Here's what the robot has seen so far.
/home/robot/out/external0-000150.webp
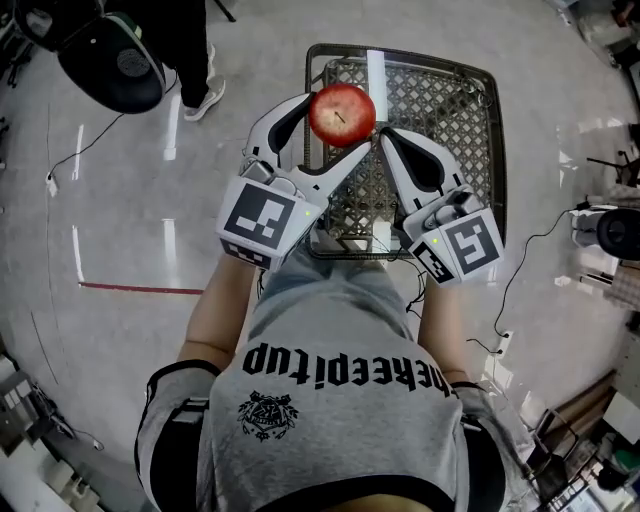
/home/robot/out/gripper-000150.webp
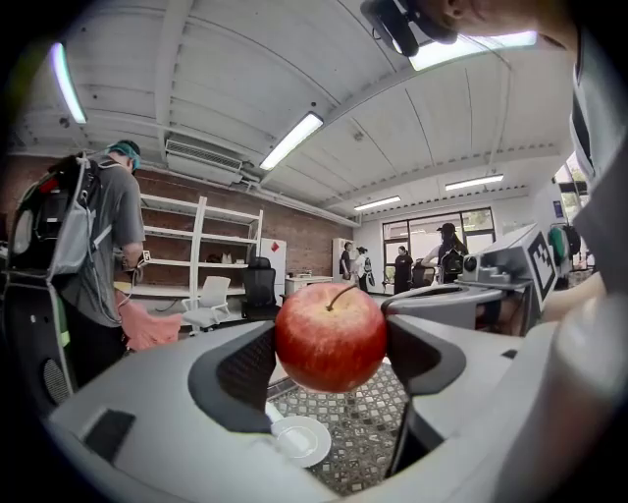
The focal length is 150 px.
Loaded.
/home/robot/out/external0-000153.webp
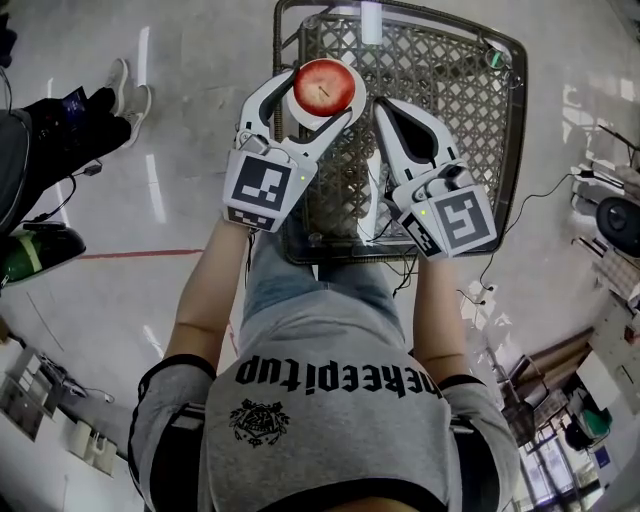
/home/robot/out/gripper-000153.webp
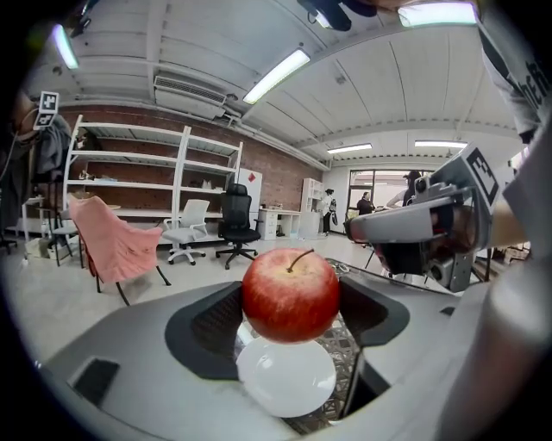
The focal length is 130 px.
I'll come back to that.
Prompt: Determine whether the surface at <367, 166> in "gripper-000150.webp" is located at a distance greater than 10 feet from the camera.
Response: Nope.

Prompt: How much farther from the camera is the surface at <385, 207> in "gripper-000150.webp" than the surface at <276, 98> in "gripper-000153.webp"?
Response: 8.0 feet.

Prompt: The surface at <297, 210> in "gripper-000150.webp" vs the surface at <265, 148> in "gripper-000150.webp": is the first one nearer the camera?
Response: Nope.

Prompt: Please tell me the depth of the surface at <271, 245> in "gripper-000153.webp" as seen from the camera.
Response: 8.0 feet.

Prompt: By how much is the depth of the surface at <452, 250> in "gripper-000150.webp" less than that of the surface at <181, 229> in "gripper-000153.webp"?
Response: 0.9 feet.

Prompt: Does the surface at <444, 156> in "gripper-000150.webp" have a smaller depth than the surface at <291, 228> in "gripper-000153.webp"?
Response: Yep.

